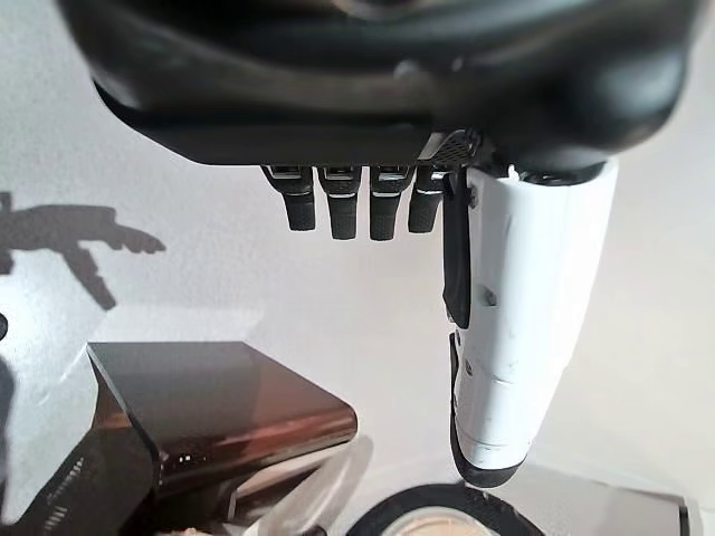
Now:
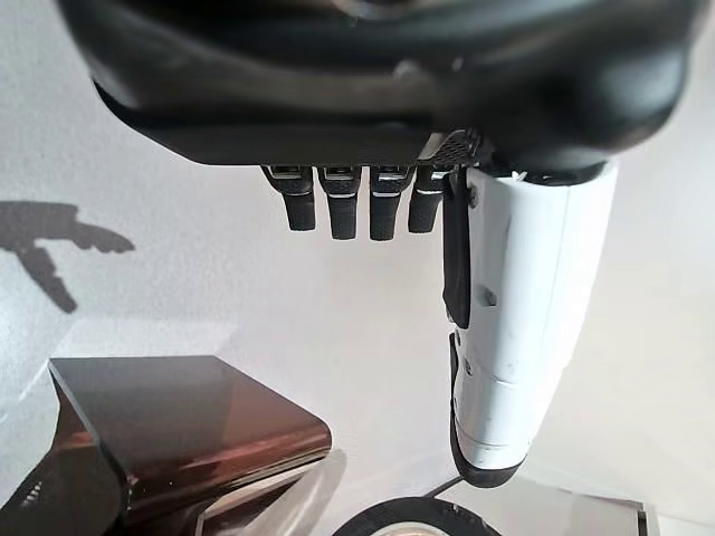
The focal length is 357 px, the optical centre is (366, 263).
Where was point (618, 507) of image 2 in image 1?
[658, 501]
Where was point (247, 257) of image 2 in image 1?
[272, 245]
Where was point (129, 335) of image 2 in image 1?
[161, 322]
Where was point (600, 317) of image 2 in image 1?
[637, 304]
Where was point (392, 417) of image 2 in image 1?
[419, 405]
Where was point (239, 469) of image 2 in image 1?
[269, 448]
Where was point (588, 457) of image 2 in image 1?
[624, 448]
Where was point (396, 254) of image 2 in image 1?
[420, 241]
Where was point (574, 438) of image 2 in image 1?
[609, 429]
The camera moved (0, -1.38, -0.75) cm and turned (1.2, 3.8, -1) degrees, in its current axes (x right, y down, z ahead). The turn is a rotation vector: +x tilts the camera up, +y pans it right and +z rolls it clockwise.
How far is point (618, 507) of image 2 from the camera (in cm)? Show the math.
Match in image 1: (658, 501)
Lens distortion: small
Without the rotation = (658, 501) rotated by (-1.2, -3.8, 1) degrees = (620, 504)
Parallax in y = 504 - 507 = -3 px, too small to triangulate
Depth ≈ 133.2 cm
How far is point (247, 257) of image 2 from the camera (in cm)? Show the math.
Match in image 1: (272, 245)
Lens distortion: small
Without the rotation = (272, 245) rotated by (-1.2, -3.8, 1) degrees = (247, 250)
Parallax in y = 250 - 257 = -7 px, too small to triangulate
Depth ≈ 83.3 cm
